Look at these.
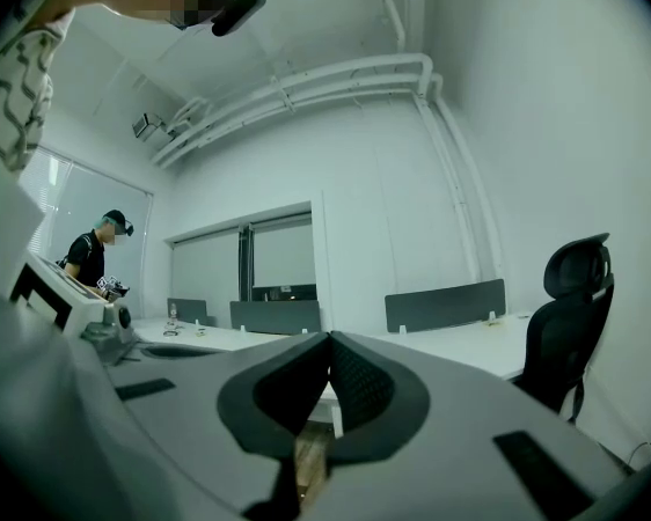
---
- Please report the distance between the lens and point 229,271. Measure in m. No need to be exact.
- About 1.7 metres.
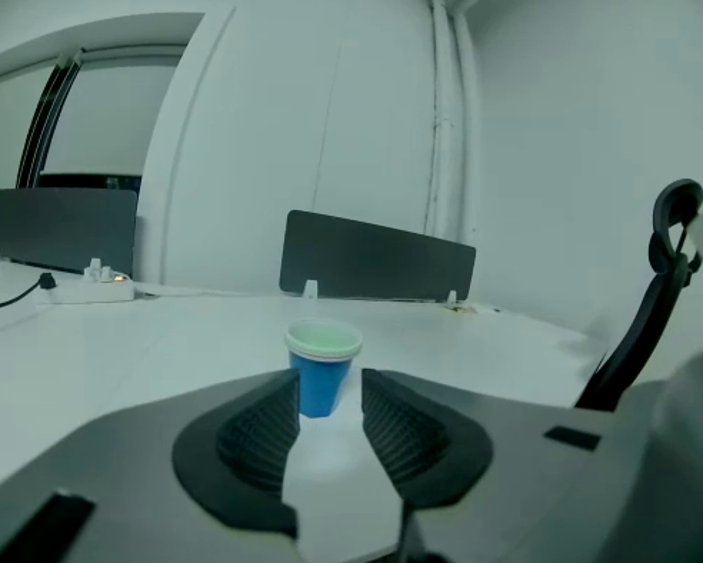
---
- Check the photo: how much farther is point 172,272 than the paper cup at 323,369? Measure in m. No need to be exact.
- About 0.4 metres.
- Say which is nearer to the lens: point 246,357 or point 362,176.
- It looks like point 246,357 is nearer.
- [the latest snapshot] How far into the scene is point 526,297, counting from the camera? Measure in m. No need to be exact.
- Looks like 0.8 metres.
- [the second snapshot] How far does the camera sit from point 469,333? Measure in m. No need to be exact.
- 0.5 metres or so.
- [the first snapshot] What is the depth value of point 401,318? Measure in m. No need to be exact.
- Close to 1.0 metres.
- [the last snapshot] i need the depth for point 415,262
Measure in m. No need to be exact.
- Maybe 0.8 metres.
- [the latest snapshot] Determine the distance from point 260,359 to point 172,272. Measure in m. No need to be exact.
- Somewhere around 0.5 metres.
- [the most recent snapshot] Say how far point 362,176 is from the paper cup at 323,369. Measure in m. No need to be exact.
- Somewhere around 0.7 metres.
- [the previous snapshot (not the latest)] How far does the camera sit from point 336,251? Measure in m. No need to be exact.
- Roughly 1.3 metres from the viewpoint.
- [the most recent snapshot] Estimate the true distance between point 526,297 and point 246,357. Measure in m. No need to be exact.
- approx 1.1 metres
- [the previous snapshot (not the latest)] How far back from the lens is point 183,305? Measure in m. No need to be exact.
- It's about 1.6 metres away.
